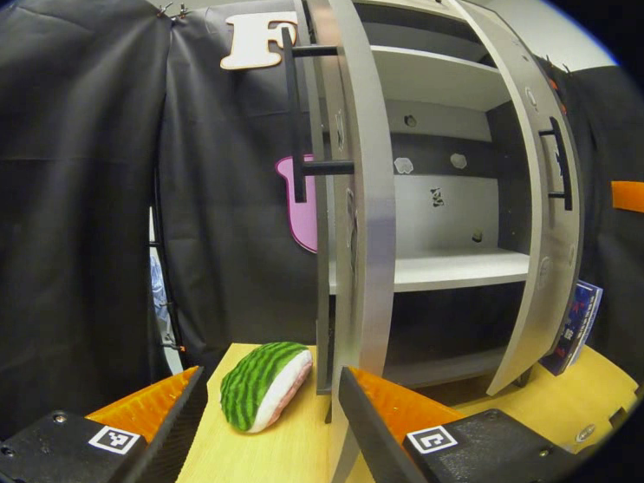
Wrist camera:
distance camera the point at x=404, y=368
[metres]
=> The point at x=404, y=368 sits about 0.409m away.
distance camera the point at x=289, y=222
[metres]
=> The point at x=289, y=222 sits about 0.659m away.
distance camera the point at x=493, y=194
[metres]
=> The point at x=493, y=194 sits about 0.632m away.
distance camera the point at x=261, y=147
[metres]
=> The point at x=261, y=147 sits about 0.630m away.
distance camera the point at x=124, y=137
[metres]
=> The point at x=124, y=137 sits about 0.445m away.
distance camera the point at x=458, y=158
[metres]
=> The point at x=458, y=158 sits about 0.620m away.
